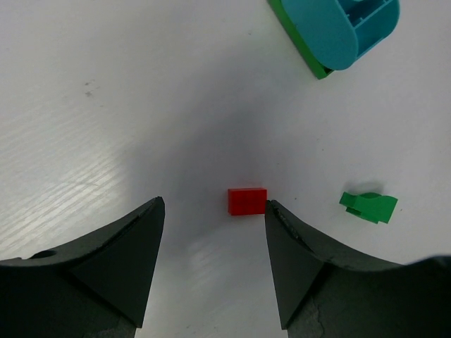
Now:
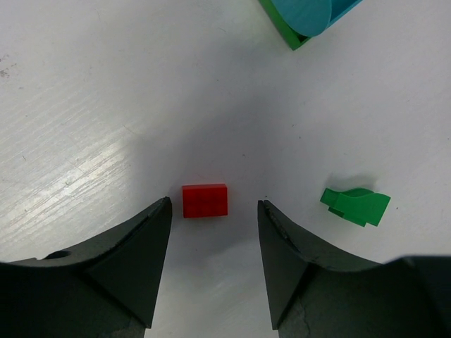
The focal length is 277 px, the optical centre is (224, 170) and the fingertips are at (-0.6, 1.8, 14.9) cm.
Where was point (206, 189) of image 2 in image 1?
[250, 191]
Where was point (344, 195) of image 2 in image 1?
[361, 197]
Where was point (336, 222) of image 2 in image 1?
[353, 220]
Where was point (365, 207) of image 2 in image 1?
[378, 207]
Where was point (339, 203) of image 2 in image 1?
[357, 204]
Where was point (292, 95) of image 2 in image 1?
[316, 115]
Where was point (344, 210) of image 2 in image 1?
[362, 210]
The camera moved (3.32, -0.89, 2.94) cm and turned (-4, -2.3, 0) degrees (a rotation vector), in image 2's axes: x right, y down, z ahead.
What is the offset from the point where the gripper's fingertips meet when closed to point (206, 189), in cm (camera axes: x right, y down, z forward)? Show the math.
Same point in image 1: (250, 191)
Lens distortion: small
With the camera's turn undone = (250, 191) rotated by (4, 2.3, 0) degrees = (261, 172)
Shift in x = 261 - 206 = 55 px
Pixels from centre = 261 - 224 = 37 px
Depth = (focal length · move right - pixels from centre · move ahead) / shift = (277 · 3.32 - 37 · 2.94) / 55 = (919.64 - 108.78) / 55 = 810.86 / 55 = 14.7 cm
Right of the camera = (x - centre x) · depth / focal length = (206 - 224) · 14.7 / 277 = -1.0 cm
Down from the camera = (y - centre y) · depth / focal length = (189 - 170) · 14.7 / 277 = 1.0 cm
Offset = (right, down, depth) - fingertips = (-1.0, 1.0, 14.7) - (-0.6, 1.8, 14.9) = (-0.4, -0.8, -0.2) cm
Is that point where the fingertips would close? yes
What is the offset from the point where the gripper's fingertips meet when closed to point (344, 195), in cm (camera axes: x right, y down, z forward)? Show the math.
Same point in image 1: (361, 197)
Lens distortion: small
With the camera's turn undone = (361, 197) rotated by (4, 2.3, 0) degrees = (374, 178)
Shift in x = 374 - 344 = 30 px
Pixels from centre = 374 - 224 = 150 px
Depth = (focal length · move right - pixels from centre · move ahead) / shift = (277 · 3.32 - 150 · 2.94) / 30 = (919.64 - 441) / 30 = 478.64 / 30 = 16.0 cm
Right of the camera = (x - centre x) · depth / focal length = (344 - 224) · 16.0 / 277 = 6.9 cm
Down from the camera = (y - centre y) · depth / focal length = (195 - 170) · 16.0 / 277 = 1.4 cm
Offset = (right, down, depth) - fingertips = (6.9, 1.4, 16.0) - (-0.6, 1.8, 14.9) = (7.5, -0.4, 1.1) cm
Is that point where the fingertips would close? no
